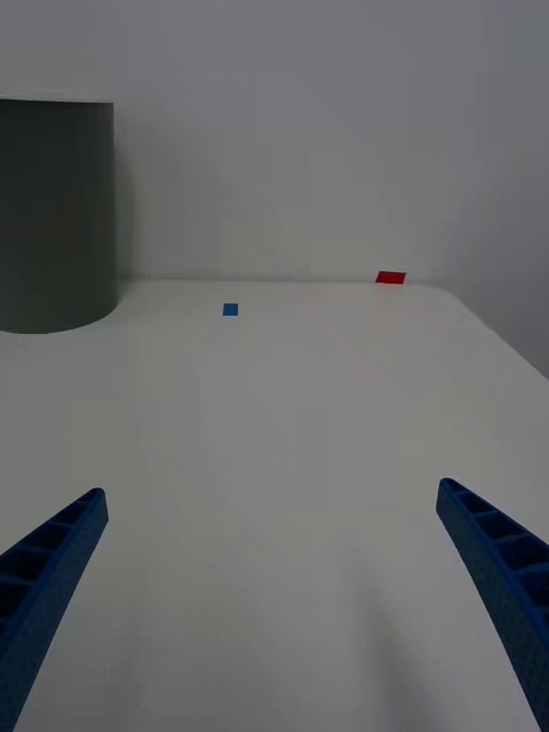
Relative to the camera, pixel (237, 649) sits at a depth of 223 millimetres.
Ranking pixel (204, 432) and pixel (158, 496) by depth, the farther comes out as pixel (204, 432).
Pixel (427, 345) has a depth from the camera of 525 millimetres.
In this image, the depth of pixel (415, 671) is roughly 218 millimetres.
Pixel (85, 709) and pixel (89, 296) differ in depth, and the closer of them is pixel (85, 709).
